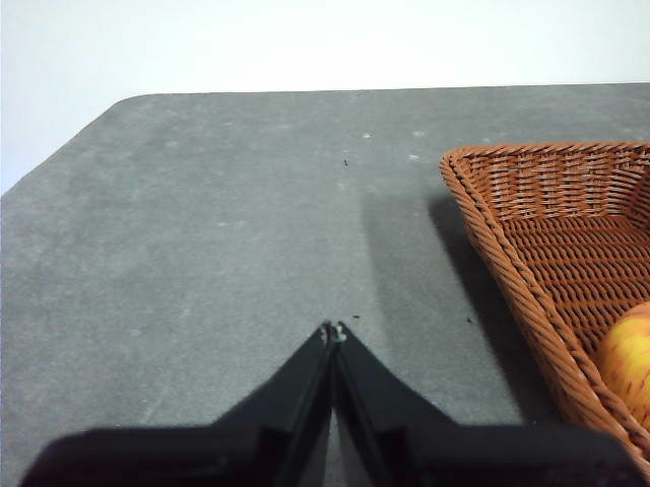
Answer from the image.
The red apple located at [630, 360] has a depth from the camera of 211 mm.
Pixel [194, 361] has a depth from the camera of 274 mm.
Pixel [620, 370] has a depth from the camera of 213 mm.
